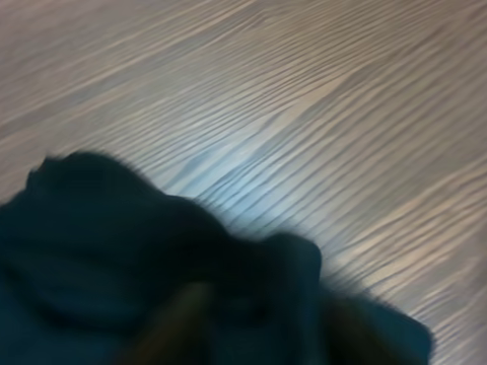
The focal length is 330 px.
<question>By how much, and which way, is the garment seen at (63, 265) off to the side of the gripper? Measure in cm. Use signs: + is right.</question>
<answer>-14</answer>
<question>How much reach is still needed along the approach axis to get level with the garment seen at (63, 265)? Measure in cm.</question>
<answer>11</answer>
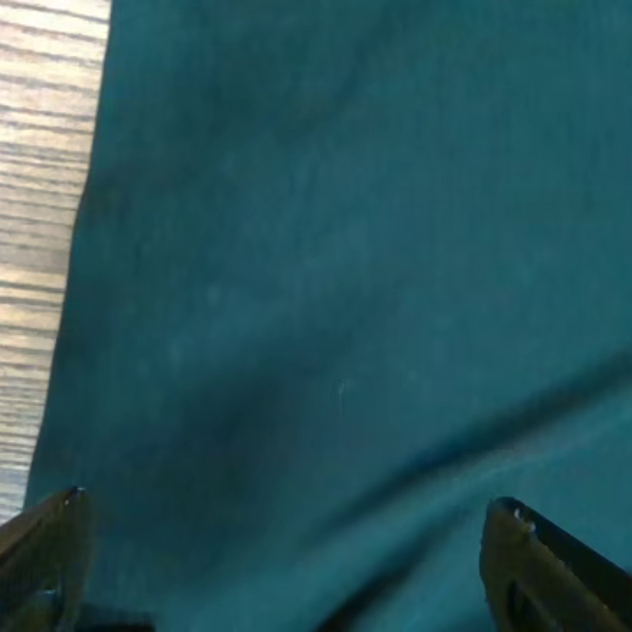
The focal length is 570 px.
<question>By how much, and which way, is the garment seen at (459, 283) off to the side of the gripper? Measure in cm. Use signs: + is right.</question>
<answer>+6</answer>
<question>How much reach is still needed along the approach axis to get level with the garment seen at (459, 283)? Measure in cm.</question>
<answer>11</answer>
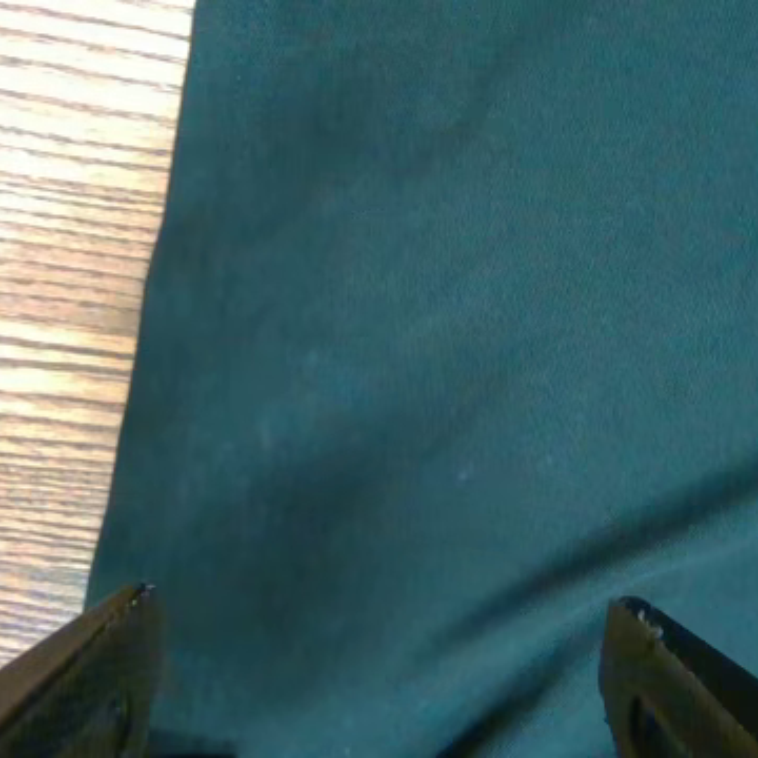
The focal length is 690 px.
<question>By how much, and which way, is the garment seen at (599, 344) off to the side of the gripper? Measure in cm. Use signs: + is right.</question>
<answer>+6</answer>
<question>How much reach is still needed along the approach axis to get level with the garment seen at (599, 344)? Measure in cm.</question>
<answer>11</answer>
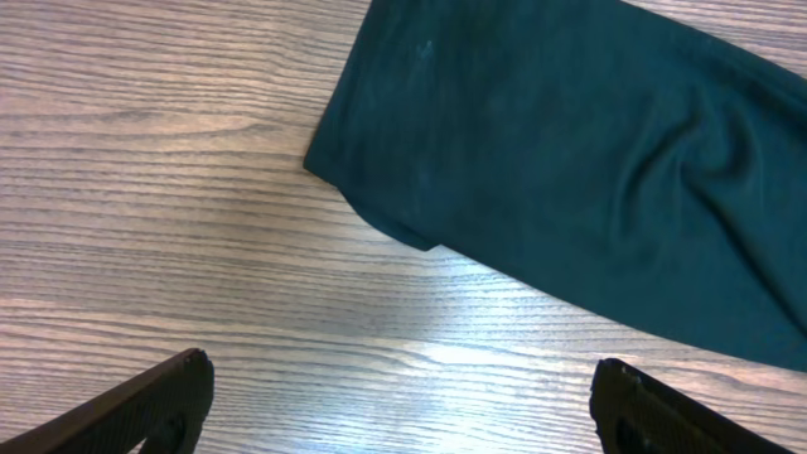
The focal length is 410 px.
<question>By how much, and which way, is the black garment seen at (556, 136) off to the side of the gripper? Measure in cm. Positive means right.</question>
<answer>+9</answer>
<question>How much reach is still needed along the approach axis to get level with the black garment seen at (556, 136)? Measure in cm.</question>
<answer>18</answer>
